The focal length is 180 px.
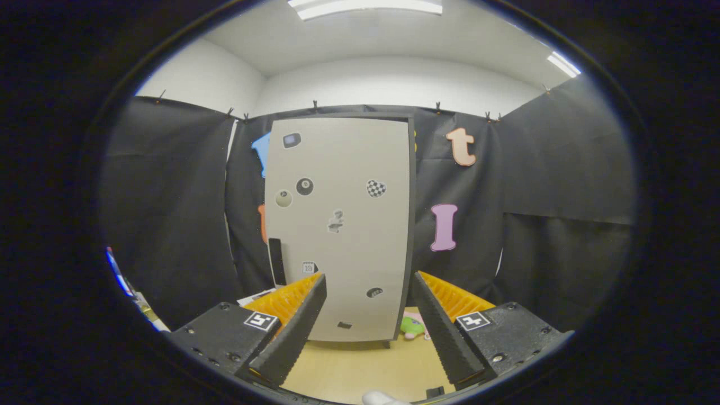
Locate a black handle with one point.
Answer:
(275,261)

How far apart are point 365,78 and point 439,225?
1.345 meters

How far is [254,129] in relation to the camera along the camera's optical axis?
0.955m

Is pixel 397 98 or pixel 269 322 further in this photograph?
pixel 397 98

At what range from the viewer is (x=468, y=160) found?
3.002ft

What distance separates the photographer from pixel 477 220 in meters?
0.910

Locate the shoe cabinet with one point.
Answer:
[340, 225]

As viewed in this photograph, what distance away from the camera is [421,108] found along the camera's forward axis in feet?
3.101

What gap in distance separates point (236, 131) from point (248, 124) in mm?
108

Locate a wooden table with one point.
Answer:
(360, 365)

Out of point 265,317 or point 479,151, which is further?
point 479,151

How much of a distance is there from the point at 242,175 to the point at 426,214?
113.8 centimetres

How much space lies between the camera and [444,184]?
93.4 centimetres

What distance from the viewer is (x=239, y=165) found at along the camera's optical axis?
930 mm

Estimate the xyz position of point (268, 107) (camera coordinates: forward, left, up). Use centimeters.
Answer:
(117.7, 84.4, 96.4)

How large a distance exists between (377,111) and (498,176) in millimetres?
887

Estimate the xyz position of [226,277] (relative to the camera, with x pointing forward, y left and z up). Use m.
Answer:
(0.819, 0.906, -0.549)

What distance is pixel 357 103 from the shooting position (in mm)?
1069

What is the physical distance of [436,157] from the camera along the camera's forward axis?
36.79 inches

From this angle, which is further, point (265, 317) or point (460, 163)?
point (460, 163)
